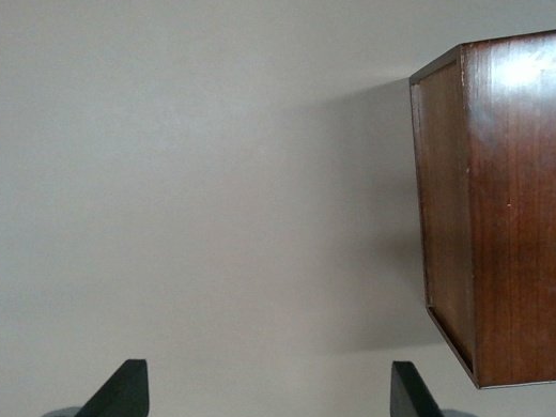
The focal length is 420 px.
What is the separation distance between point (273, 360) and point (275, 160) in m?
0.318

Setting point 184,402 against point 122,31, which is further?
point 184,402

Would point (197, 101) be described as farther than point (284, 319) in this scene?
No

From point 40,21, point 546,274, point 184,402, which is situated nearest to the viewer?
point 546,274

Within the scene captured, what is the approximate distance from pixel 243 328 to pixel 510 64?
504 mm

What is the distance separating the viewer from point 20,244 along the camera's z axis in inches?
26.07

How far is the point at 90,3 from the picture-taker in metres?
0.595

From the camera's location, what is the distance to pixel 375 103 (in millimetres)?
580

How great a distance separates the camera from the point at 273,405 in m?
0.670

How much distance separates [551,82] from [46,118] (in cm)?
64.1

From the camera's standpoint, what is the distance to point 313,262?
24.59 inches

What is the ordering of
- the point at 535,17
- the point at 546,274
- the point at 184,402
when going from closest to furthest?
1. the point at 546,274
2. the point at 535,17
3. the point at 184,402

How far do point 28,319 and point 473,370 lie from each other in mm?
668

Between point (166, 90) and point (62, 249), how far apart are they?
298mm

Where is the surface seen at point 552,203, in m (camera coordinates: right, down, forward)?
(0.258, -0.005, 0.378)

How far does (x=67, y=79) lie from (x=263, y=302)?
43.5 cm

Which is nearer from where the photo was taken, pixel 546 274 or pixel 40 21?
pixel 546 274

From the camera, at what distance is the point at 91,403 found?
12.3cm

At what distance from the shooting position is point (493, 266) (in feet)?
1.287

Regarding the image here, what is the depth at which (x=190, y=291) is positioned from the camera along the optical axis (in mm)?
650

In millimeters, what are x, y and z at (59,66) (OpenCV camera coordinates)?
(-313, -203, 613)

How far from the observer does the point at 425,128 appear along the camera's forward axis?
1.737 ft

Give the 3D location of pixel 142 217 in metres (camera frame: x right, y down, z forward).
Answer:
(-0.205, 0.014, 0.638)
